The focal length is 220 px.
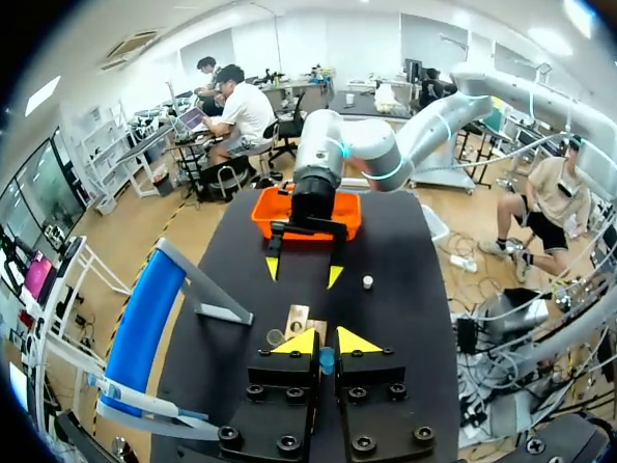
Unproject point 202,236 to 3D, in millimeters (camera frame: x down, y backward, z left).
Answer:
(29, -1842, 962)

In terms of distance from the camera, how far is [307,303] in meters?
0.493

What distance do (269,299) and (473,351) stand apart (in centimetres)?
111.0

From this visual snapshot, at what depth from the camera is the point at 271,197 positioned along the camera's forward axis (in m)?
0.686

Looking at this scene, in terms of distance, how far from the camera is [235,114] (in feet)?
5.239

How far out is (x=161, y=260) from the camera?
28.9 centimetres

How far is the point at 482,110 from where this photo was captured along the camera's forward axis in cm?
38.6

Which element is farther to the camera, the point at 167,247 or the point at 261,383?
the point at 167,247

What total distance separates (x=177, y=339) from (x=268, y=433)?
55.8 cm

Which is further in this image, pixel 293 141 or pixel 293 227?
pixel 293 141

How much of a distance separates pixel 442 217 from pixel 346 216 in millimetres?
1463

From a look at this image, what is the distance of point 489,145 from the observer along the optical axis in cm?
277.8

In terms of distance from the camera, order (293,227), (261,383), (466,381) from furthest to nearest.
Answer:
(466,381), (293,227), (261,383)

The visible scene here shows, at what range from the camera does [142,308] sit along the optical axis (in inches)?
9.34

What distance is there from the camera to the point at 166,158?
143.21 inches

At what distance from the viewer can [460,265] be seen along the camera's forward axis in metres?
1.312

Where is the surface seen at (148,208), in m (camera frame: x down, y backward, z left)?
(-0.356, -2.399, 2.164)

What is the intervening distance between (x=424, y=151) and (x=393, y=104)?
4.774ft

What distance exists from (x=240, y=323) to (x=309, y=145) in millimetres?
418

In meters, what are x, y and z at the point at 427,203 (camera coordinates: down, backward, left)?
(-0.273, -1.832, -1.102)

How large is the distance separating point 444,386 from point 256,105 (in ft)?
6.758

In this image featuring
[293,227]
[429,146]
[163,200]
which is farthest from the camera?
[163,200]

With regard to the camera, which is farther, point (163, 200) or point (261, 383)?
point (163, 200)
